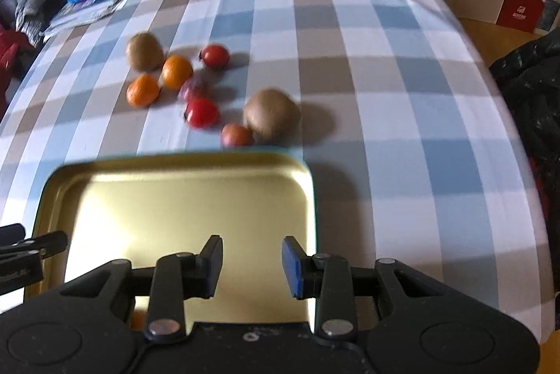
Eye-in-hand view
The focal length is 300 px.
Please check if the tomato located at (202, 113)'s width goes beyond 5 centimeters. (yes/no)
no
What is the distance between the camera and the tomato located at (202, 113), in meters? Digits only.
0.311
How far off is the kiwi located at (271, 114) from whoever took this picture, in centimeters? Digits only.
27.3
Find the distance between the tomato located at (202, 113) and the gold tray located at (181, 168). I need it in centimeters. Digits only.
6.3
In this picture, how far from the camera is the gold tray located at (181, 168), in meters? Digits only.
0.300
